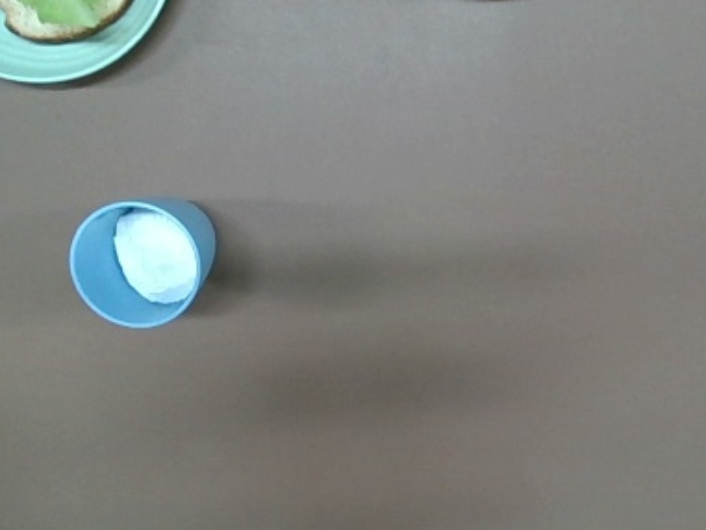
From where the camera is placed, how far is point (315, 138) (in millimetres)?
528

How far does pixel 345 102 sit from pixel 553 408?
29.0cm

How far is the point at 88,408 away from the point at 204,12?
1.036 feet

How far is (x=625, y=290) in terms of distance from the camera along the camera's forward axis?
1.796 ft

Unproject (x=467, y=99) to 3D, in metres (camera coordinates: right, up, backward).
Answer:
(0.084, 0.120, -0.520)

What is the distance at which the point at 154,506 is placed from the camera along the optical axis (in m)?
0.59

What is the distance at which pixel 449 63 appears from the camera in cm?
51.5

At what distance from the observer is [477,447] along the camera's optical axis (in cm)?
57.7

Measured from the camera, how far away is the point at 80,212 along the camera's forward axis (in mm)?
543

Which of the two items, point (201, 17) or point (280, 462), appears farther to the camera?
point (280, 462)

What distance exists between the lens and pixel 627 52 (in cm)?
51.1

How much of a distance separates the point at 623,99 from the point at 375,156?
0.19 metres

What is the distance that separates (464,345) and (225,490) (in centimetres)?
22.9

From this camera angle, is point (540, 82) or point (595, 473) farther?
point (595, 473)

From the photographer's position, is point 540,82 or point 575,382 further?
point 575,382

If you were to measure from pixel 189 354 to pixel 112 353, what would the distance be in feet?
0.20

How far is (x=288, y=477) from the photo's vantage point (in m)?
0.58

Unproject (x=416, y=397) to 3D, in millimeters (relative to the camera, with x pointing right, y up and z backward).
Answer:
(51, -106, -569)

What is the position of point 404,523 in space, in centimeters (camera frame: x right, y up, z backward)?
(4.4, -21.6, -59.3)

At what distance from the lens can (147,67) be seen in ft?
1.71

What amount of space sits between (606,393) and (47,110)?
47.6 cm
